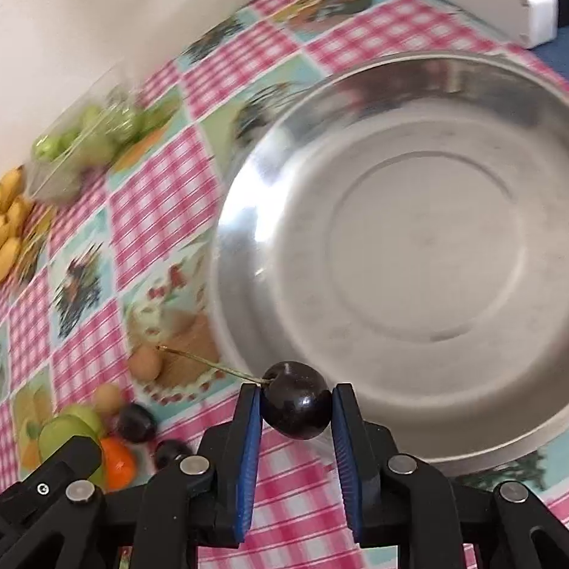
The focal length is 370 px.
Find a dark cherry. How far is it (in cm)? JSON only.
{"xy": [295, 407], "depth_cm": 11.1}
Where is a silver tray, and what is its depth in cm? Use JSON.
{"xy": [433, 234], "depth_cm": 18.7}
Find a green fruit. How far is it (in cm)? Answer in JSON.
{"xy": [93, 415], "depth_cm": 24.3}
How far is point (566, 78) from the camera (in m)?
0.168
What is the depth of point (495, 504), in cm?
6.0
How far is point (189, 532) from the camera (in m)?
0.057
